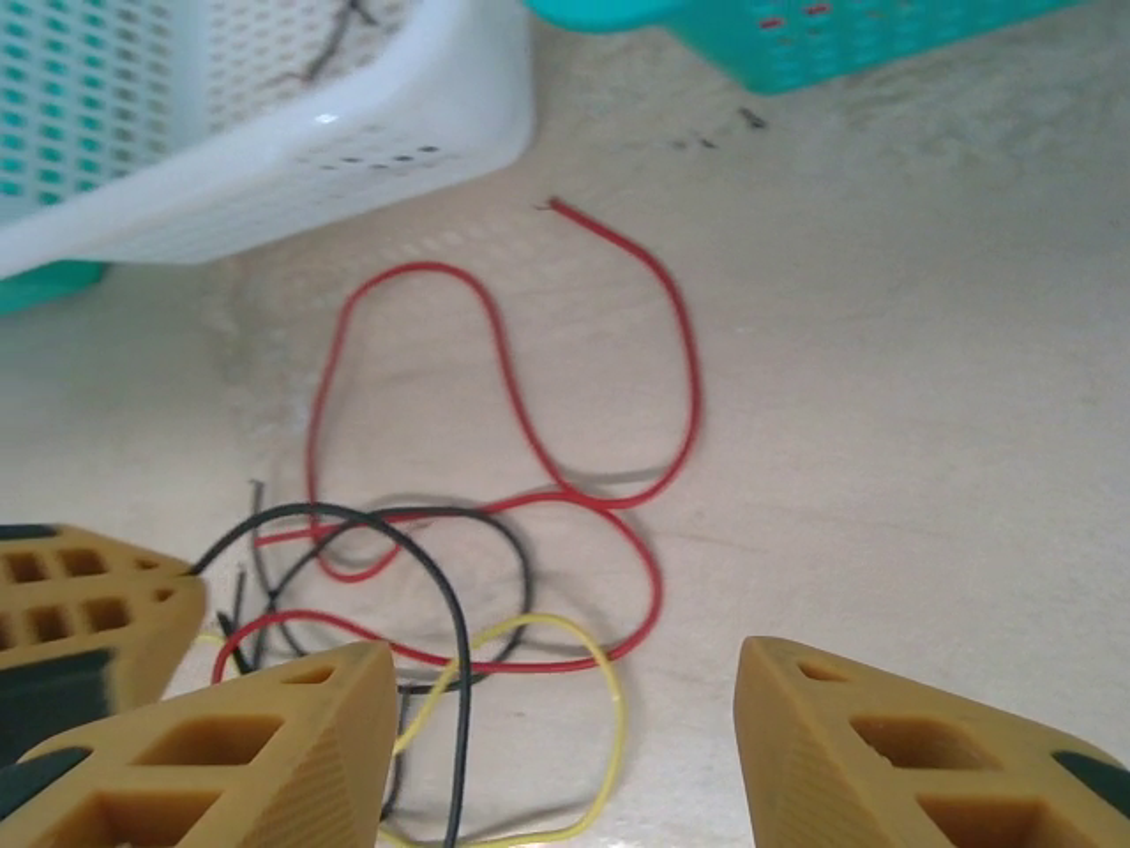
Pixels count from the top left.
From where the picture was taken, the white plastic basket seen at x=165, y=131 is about 34cm away.
